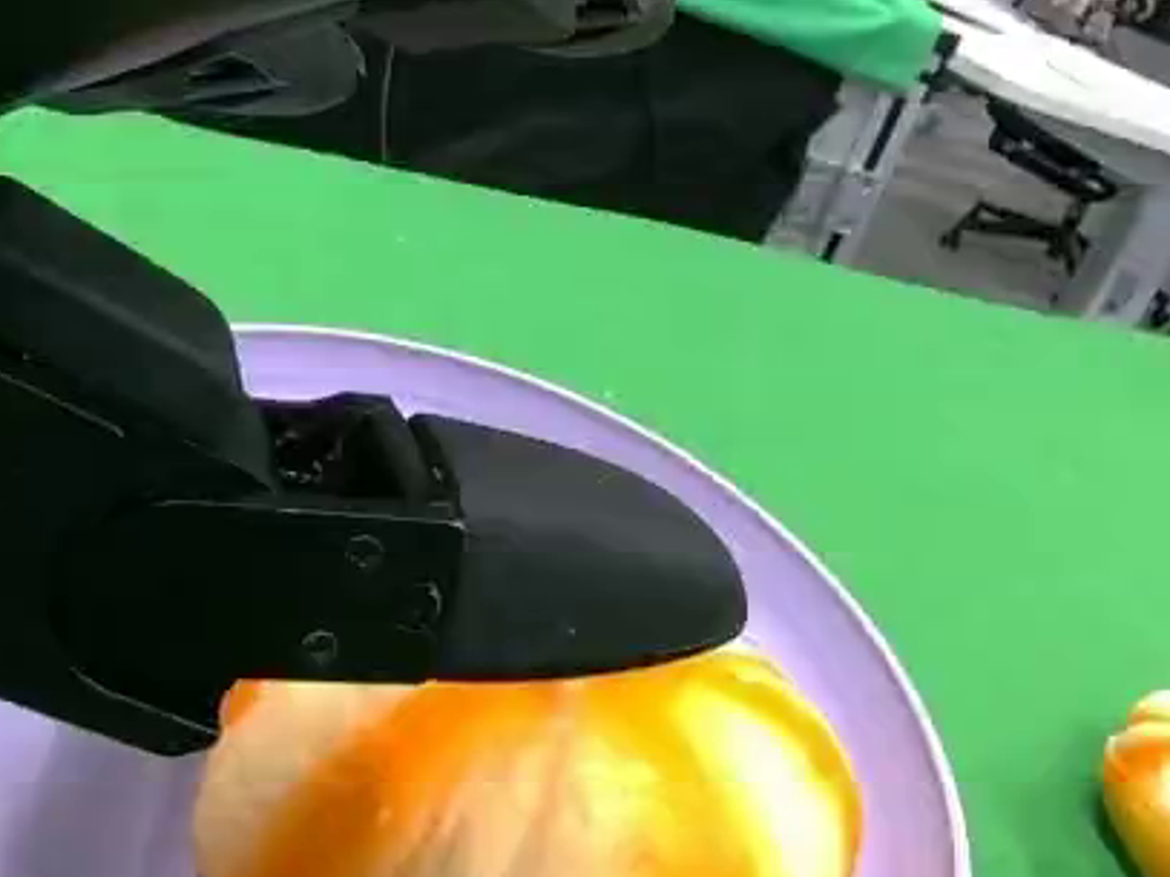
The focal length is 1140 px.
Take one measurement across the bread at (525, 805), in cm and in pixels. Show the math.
Actual size ≈ 9.8 cm
Endpoints: (196, 805), (860, 805)
Size in the image = 860 - 196 = 664 px
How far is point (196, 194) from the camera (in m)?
0.413
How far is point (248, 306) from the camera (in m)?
0.345
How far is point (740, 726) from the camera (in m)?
0.161
